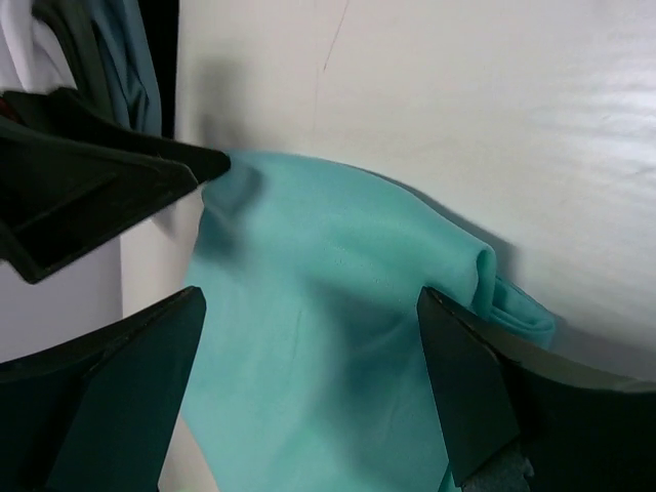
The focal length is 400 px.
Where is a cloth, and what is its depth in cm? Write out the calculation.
Pixel: (117, 17)
Endpoints: (105, 72), (152, 60)
Span in the image = √((152 - 105)² + (72 - 60)²) = 49 px
Physical span ≈ 4.1 cm
Depth = focal length × physical span / span in the image = 400 × 4.1 / 49 = 33.5 cm
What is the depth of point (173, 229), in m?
0.41
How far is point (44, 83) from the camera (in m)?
0.32
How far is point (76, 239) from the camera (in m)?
0.19
